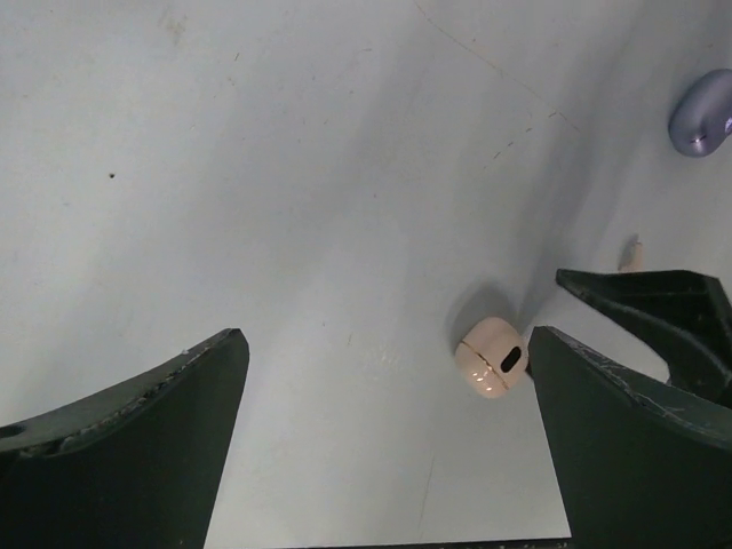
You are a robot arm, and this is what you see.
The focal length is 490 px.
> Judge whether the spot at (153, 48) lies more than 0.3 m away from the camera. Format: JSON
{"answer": false}
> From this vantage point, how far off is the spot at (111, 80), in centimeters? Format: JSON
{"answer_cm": 18.3}
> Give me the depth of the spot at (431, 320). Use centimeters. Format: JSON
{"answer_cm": 29.5}
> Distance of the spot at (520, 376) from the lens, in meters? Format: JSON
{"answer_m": 0.354}
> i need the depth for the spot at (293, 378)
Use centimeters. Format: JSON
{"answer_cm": 26.2}
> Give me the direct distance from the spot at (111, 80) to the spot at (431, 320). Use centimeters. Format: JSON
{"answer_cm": 19.9}
